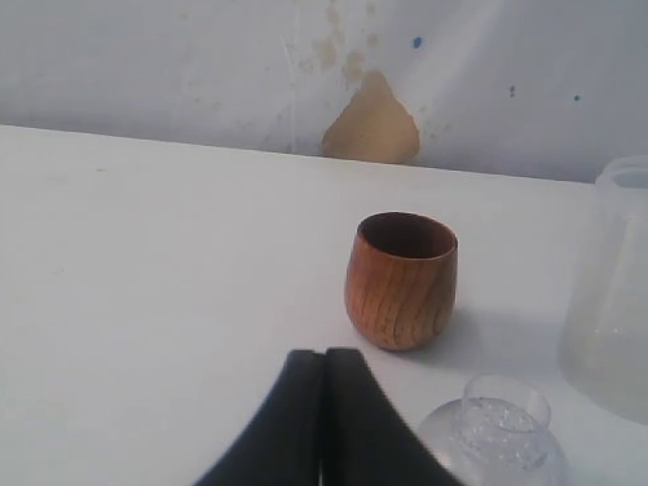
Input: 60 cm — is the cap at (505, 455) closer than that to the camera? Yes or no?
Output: yes
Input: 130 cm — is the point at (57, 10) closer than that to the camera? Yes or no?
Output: yes
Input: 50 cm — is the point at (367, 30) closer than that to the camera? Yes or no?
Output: no
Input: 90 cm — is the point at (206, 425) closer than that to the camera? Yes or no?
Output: yes
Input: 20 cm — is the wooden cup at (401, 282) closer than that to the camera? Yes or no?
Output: no
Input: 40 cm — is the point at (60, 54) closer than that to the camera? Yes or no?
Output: no
